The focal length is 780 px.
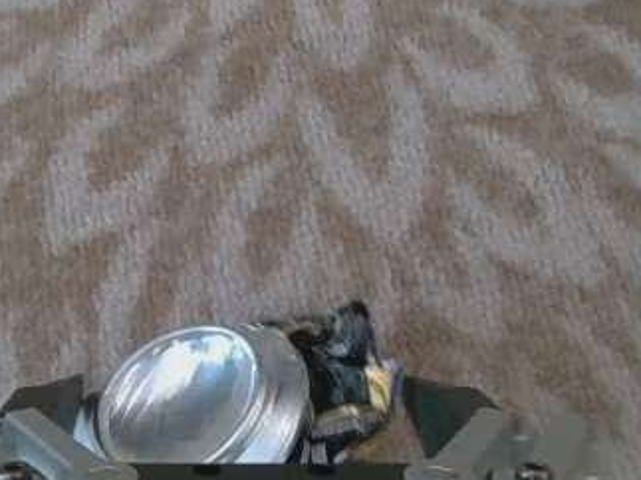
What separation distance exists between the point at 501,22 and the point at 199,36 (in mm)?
109

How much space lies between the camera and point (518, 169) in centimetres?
26.9

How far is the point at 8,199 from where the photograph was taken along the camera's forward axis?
0.834 feet

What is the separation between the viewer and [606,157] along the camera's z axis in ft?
0.894

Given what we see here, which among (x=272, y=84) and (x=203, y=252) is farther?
(x=272, y=84)

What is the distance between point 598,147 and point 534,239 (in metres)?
0.041

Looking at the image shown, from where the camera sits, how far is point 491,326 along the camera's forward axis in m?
0.250

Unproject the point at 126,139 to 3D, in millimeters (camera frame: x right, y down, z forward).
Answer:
(-68, -35, 265)

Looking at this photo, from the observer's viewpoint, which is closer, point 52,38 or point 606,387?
point 606,387

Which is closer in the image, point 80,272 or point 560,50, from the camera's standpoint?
point 80,272

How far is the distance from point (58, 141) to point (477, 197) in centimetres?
14.4

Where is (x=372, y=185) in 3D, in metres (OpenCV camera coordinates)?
(0.016, -0.018, 0.264)

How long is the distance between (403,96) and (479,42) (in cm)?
3.5

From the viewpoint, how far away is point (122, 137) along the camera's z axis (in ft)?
0.869

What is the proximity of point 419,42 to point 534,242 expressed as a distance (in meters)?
0.082

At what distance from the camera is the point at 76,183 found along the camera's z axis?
0.846 ft

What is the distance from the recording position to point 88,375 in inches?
9.30

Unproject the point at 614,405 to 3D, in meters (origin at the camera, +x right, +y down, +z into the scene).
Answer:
(0.085, 0.049, 0.245)

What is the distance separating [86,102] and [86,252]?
58mm

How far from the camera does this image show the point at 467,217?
26.2 centimetres

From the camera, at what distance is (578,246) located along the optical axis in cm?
26.1
